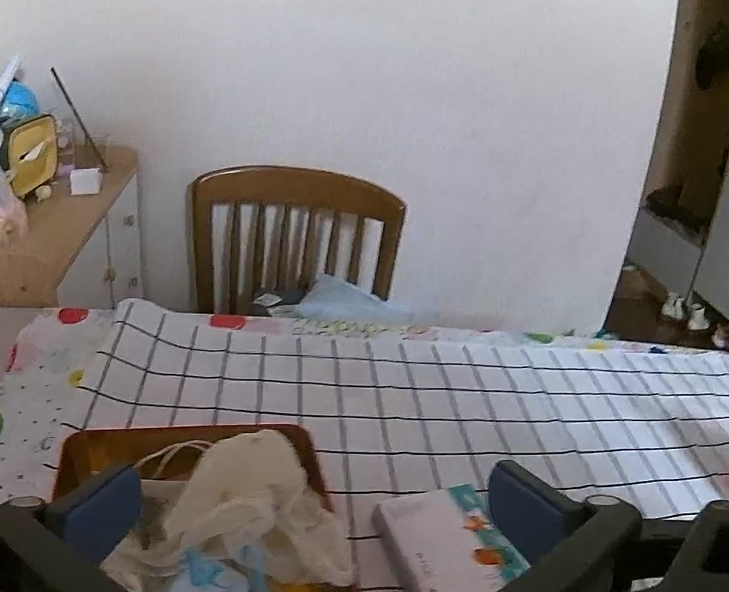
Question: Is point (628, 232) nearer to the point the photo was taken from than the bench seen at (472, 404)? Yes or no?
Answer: no

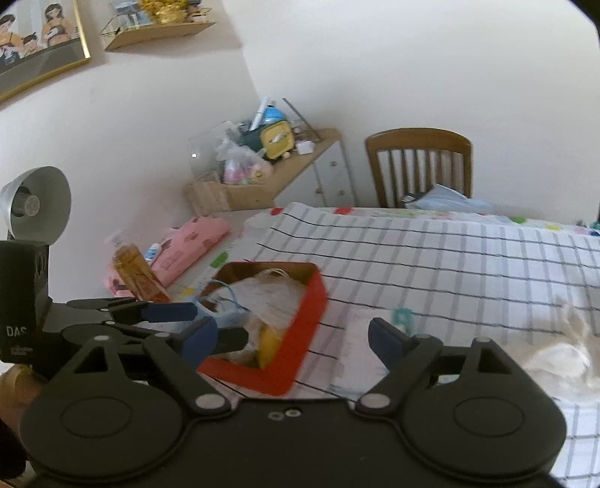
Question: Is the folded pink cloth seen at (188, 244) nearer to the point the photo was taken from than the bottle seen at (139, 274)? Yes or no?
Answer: no

